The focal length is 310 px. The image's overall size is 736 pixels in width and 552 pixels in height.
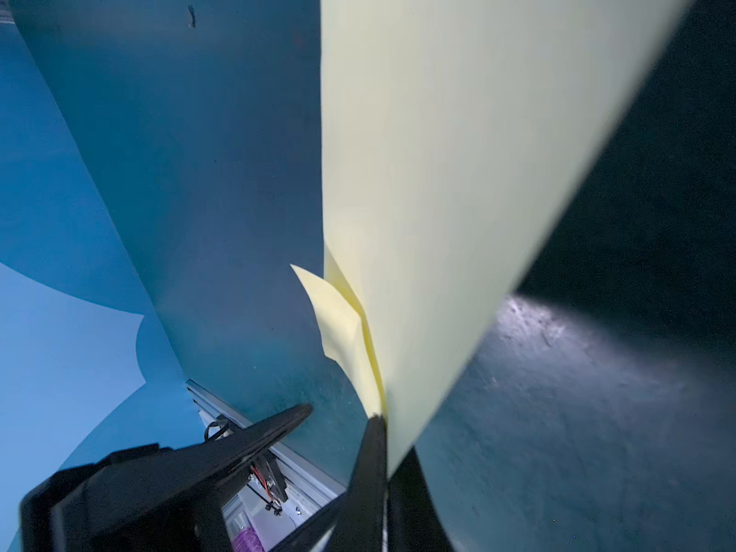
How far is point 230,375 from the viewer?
414 mm

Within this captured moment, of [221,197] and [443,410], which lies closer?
[443,410]

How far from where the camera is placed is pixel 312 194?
0.153m

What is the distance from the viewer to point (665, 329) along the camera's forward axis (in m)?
0.080

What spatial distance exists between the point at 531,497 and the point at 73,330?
0.766 m

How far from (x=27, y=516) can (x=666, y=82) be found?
220 mm

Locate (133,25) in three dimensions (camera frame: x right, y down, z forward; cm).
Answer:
(-17.4, -17.4, 22.2)

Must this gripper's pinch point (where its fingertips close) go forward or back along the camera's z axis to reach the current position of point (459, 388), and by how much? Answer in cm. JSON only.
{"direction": "forward", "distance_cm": 4.2}

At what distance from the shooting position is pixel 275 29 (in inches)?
4.97

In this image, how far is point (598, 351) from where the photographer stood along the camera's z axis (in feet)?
0.307

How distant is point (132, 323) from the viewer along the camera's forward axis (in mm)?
650

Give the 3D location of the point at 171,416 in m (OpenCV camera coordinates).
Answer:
(-0.422, 0.280, 0.698)

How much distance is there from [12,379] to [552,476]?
796 millimetres

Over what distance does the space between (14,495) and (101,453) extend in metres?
0.107

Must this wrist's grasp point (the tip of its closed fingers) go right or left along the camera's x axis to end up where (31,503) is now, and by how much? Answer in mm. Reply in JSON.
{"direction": "left", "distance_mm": 117}

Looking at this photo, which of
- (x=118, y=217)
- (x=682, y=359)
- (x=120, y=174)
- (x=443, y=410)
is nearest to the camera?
(x=682, y=359)

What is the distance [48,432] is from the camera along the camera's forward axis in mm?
576

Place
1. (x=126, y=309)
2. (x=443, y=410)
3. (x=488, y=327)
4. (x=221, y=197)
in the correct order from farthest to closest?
(x=126, y=309), (x=221, y=197), (x=443, y=410), (x=488, y=327)

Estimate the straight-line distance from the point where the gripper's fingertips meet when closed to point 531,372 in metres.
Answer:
0.060

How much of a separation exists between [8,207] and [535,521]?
0.821 metres

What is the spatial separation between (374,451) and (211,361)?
1.460 feet

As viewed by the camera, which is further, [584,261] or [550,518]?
[550,518]

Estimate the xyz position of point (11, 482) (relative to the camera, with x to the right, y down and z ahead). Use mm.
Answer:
(-586, 316, 547)

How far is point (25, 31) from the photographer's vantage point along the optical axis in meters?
0.505

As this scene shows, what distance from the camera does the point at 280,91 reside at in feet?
0.460

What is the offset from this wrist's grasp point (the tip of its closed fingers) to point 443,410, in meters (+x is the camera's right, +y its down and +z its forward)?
(0.035, 0.015, 0.054)

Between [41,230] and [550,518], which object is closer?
[550,518]
